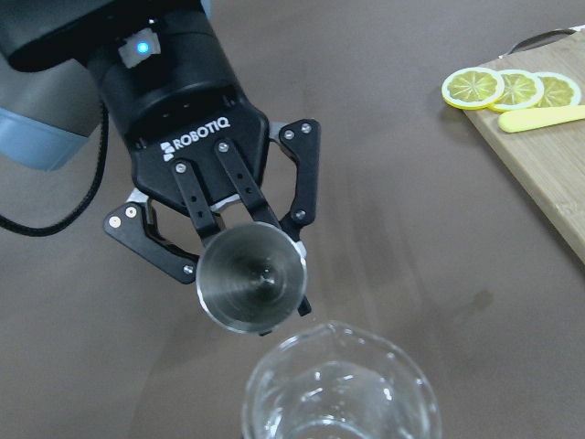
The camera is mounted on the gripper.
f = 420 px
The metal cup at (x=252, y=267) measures 47 millimeters across.
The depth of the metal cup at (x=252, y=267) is 209 millimeters.
